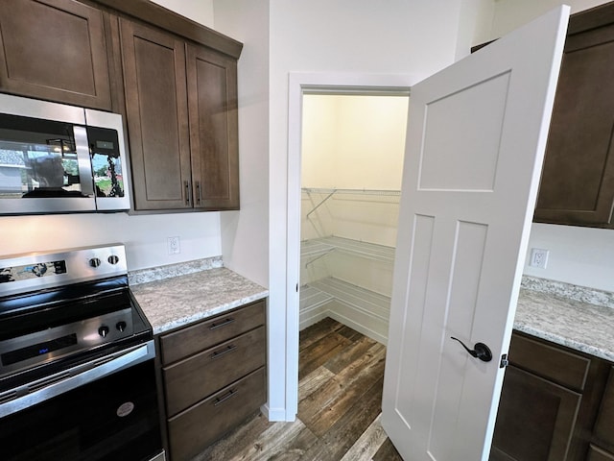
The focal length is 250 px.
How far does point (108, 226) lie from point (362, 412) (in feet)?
6.89

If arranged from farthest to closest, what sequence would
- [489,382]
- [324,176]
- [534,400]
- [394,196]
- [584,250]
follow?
1. [324,176]
2. [394,196]
3. [584,250]
4. [534,400]
5. [489,382]

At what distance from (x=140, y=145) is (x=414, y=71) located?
58.9 inches

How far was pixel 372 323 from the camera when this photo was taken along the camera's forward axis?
268 cm

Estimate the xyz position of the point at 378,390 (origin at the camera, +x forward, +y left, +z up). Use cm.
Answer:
(201, -57, -128)

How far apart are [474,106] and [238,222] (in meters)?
1.46

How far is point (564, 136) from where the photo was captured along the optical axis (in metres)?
1.23

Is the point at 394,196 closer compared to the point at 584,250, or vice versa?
the point at 584,250

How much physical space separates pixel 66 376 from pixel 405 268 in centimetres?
153

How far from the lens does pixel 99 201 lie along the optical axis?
1.17 meters

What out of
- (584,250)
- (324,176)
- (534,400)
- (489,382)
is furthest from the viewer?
(324,176)

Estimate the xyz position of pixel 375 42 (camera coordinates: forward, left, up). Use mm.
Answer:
(1339, -367, 1004)

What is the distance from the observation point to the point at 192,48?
4.54 feet

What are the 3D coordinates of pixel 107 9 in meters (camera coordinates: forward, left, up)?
(1.13, 0.90, 1.00)

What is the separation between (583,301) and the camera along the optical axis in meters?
1.44

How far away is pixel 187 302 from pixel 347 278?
1875mm

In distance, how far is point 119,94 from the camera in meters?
1.20

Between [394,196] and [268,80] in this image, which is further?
[394,196]

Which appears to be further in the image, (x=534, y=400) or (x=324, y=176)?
(x=324, y=176)

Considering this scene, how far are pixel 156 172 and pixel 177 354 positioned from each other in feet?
3.14

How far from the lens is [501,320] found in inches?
36.1

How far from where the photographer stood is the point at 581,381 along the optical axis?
41.6 inches

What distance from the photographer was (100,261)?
137 centimetres
